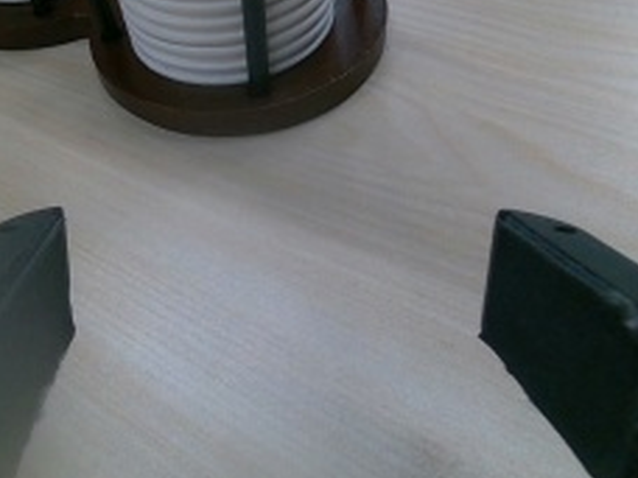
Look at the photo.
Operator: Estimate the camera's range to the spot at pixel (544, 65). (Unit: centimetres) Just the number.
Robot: 21.1
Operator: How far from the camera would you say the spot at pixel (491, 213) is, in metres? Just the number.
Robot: 0.175
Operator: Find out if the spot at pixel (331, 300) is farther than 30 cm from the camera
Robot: no
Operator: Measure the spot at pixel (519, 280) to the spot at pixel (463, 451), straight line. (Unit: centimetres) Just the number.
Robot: 5.9
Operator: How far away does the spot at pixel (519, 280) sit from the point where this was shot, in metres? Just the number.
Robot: 0.095
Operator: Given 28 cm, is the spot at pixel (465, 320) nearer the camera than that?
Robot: yes
